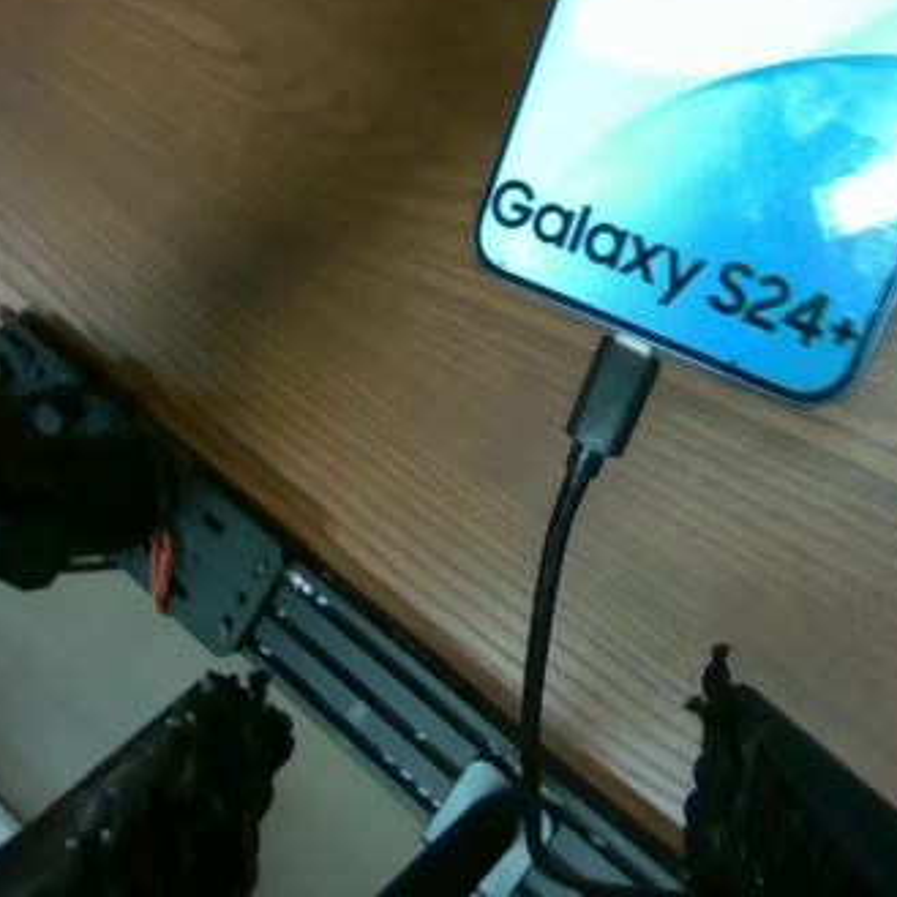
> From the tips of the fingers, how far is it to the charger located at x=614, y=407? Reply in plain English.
approx 8.0 centimetres
